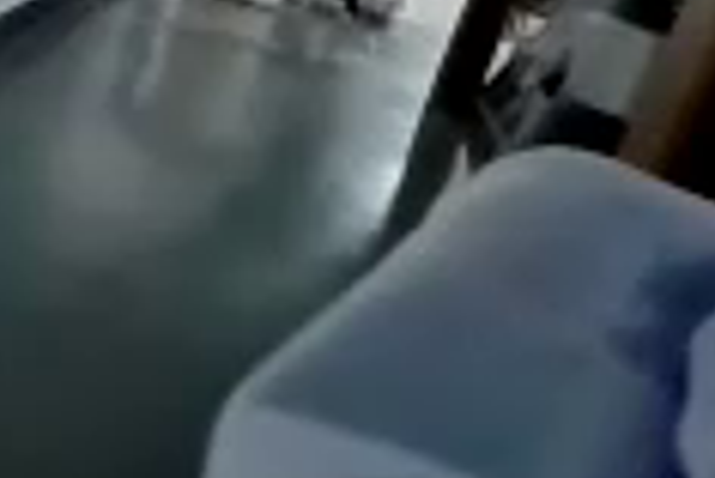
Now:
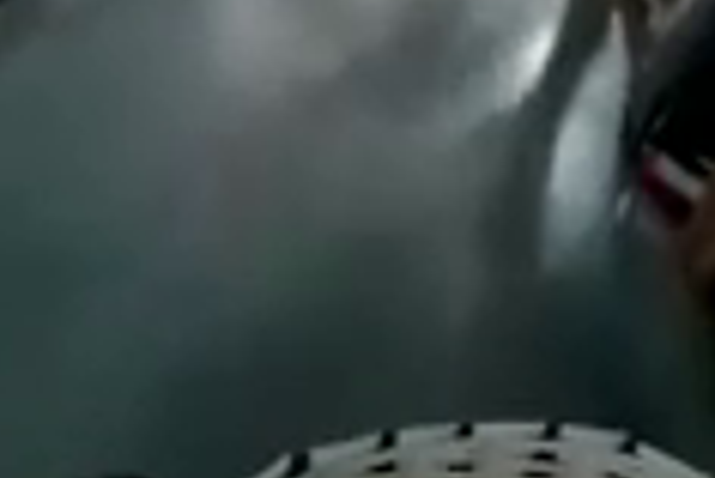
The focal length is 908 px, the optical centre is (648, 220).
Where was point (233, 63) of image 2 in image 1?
[75, 202]
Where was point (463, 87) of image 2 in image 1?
[310, 222]
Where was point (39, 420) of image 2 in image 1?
out of view
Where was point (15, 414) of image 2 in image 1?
out of view
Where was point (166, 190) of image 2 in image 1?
out of view
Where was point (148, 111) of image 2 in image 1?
out of view
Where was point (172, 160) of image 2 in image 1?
out of view
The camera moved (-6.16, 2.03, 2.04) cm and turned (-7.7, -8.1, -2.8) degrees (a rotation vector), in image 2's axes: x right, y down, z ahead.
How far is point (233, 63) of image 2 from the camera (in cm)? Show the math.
Same point in image 1: (75, 202)
Lens distortion: too large to triangulate
Estimated depth ≈ 139.9 cm
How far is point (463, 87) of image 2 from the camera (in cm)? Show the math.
Same point in image 1: (310, 222)
Lens distortion: too large to triangulate
Estimated depth ≈ 172.8 cm
